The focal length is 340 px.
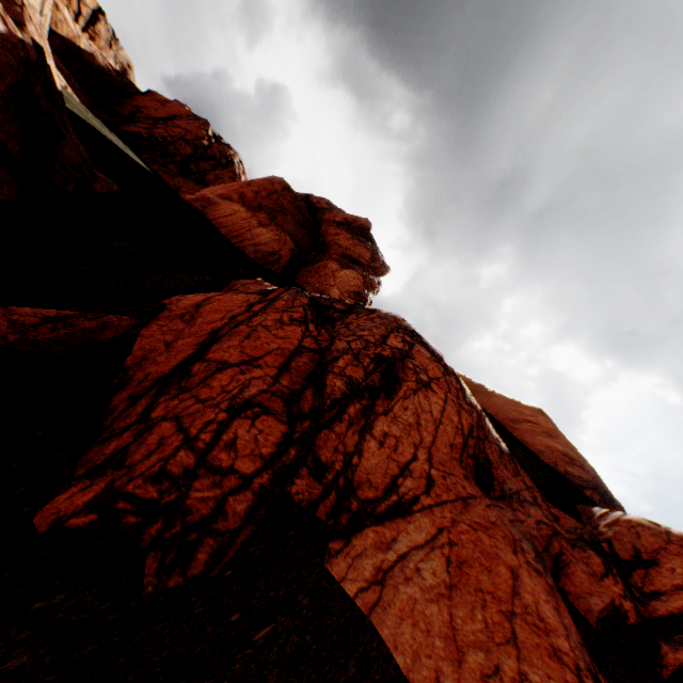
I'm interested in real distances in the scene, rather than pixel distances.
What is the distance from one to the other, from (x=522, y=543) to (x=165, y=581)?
378cm

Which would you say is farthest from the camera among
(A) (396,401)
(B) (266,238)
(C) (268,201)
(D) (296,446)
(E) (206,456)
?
(C) (268,201)

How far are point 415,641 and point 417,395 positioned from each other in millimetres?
2649

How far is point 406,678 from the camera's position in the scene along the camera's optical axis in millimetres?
2793

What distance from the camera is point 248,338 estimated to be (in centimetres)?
485

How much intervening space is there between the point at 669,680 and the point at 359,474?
383 centimetres

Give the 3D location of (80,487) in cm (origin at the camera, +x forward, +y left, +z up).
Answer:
(323, 247, -138)

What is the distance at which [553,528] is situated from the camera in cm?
472

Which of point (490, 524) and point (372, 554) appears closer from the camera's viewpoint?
point (372, 554)

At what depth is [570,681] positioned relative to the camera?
9.56ft

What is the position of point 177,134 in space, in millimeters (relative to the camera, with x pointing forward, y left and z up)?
(31688, 15200, 19161)

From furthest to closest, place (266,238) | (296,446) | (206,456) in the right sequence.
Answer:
(266,238), (296,446), (206,456)

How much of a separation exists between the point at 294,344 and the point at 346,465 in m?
1.79

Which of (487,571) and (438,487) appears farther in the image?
(438,487)

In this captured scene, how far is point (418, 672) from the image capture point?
283cm

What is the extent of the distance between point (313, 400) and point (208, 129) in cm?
4094

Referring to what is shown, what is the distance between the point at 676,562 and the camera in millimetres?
4238

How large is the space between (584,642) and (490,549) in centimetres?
127

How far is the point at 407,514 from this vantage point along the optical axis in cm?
387

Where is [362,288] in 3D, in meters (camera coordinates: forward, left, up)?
(17.48, -1.07, 2.70)

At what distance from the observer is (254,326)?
16.8 ft

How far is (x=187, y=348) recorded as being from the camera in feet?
16.7

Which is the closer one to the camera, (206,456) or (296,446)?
(206,456)
